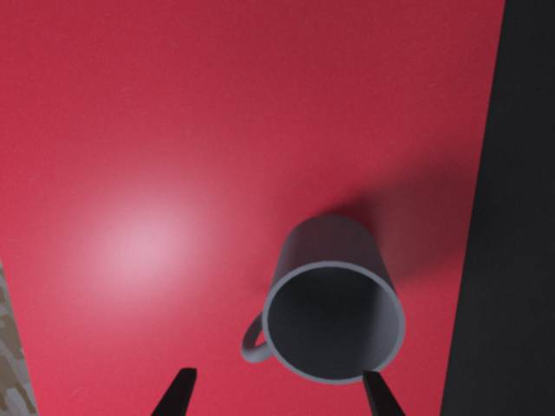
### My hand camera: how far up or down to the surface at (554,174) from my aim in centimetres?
Looks like 6.1 cm up.

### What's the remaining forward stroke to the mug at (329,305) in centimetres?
I'd say 13.0 cm.

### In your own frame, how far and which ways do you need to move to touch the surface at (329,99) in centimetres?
About 3.4 cm right, 11.1 cm up and 13.4 cm forward.

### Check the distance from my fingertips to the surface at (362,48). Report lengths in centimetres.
About 20.2 cm from the surface at (362,48).

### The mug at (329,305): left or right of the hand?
Right, as far as I can tell.

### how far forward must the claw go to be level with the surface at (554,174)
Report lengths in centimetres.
Close to 11.9 cm.

